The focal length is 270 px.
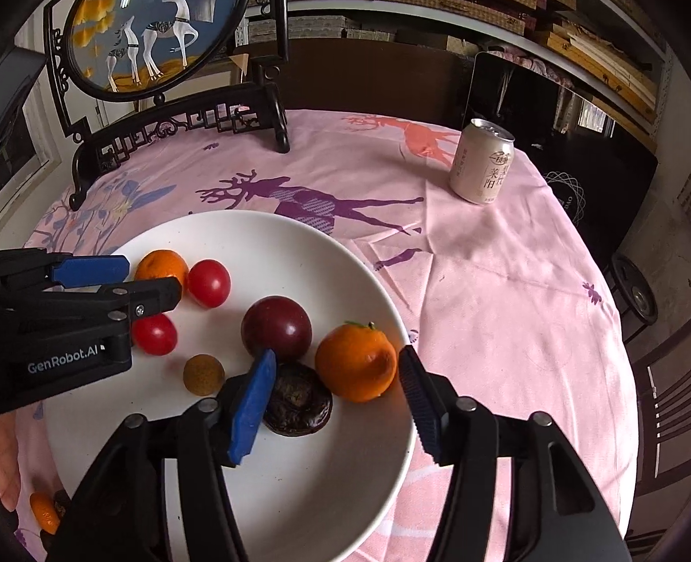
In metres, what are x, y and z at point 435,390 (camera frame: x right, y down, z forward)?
(0.031, 0.038, 0.085)

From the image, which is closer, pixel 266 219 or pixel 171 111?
pixel 266 219

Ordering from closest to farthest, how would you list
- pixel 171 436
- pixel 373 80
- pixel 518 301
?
pixel 171 436 < pixel 518 301 < pixel 373 80

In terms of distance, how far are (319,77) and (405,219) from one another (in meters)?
0.889

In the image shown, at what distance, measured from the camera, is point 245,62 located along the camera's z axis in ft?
2.552

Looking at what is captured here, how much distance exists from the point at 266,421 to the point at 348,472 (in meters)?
0.049

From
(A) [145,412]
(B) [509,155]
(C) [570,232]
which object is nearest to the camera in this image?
(A) [145,412]

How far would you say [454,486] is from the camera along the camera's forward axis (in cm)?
4.6

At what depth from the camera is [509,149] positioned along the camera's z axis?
0.228 m

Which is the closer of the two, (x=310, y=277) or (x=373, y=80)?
(x=310, y=277)

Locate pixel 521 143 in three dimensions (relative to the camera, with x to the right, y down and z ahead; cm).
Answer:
(150.4, -116.8, 174.5)

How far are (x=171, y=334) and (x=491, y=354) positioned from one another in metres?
0.214

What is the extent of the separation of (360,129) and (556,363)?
1.352 feet

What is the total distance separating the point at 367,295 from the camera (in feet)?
0.537

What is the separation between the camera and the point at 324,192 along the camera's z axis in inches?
10.69

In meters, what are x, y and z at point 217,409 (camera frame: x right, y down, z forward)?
(-0.040, 0.040, 0.072)

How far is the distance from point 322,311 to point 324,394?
60 mm

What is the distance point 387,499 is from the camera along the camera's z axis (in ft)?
0.299

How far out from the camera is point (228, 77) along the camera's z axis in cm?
80.4

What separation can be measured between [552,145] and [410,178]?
2.217 metres

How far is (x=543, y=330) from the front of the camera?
0.589 feet

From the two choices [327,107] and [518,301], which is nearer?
[518,301]

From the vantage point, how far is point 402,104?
2.691 feet
